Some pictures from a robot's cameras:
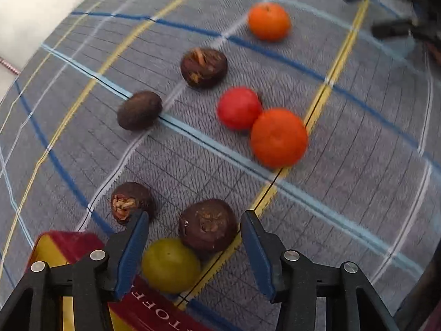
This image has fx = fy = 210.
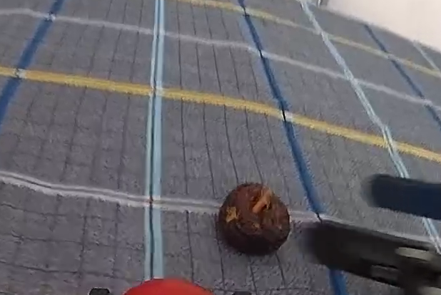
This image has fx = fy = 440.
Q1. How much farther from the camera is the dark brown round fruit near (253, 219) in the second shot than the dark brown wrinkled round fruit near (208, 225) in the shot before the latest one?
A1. 4.1 inches

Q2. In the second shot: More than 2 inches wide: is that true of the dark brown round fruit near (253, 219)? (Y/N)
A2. N

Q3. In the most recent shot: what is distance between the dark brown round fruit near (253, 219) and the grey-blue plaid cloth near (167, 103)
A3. 4.9 inches

